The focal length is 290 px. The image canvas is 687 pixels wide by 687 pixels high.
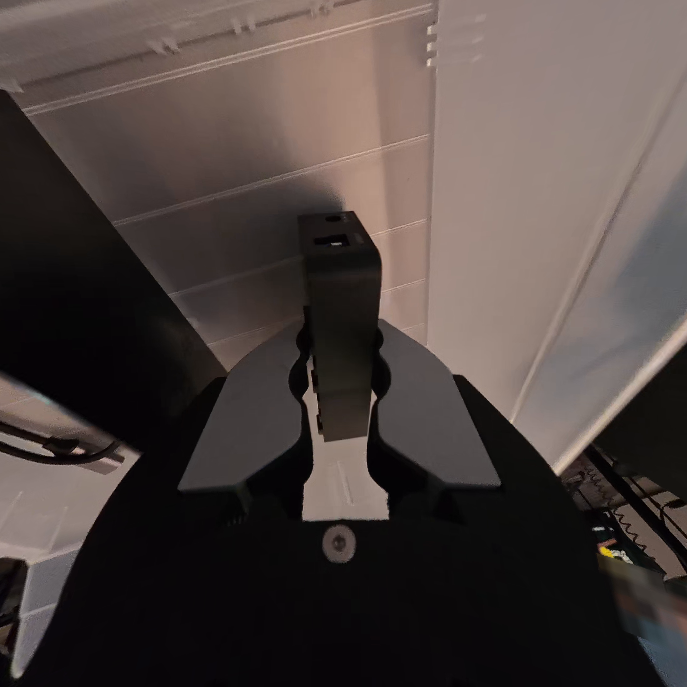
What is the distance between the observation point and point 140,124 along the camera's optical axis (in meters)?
0.096

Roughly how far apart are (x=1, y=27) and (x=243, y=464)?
0.433 ft

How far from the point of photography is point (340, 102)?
0.104m

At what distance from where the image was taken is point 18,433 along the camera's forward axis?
6.34 inches

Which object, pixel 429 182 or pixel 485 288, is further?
pixel 485 288

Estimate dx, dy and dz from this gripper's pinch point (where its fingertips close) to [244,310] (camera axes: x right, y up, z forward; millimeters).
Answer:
(-52, 10, 8)

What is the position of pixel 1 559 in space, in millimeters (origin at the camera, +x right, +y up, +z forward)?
(-1912, -1208, 1610)

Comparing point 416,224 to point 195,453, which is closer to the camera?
point 195,453

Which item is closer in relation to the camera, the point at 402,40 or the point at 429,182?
the point at 402,40

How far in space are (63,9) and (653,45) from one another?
8.07 inches

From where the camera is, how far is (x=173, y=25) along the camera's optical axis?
0.084m

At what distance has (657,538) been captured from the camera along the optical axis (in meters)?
2.883

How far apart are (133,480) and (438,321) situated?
178 millimetres

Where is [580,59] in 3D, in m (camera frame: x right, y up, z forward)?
(0.093, 0.111, 0.113)

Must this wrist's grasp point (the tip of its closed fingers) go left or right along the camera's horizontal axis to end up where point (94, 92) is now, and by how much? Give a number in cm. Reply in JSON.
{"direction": "left", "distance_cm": 7.6}

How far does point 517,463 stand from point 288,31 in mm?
139

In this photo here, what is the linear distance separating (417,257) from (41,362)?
5.95 inches

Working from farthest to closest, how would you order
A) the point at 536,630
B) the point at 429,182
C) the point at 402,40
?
1. the point at 429,182
2. the point at 402,40
3. the point at 536,630

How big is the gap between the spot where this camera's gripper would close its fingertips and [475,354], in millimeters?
140

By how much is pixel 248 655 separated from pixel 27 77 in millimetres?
150

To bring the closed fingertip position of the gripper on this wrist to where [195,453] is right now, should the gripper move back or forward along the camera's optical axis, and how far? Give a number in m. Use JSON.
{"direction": "back", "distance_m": 0.075}

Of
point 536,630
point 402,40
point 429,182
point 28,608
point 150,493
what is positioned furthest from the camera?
point 28,608

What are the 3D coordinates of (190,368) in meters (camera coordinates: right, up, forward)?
(-0.071, -0.011, 0.134)

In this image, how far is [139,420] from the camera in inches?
3.57

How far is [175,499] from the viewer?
0.199 ft

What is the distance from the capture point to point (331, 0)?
0.287 feet

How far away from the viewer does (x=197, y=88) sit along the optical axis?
0.093 meters
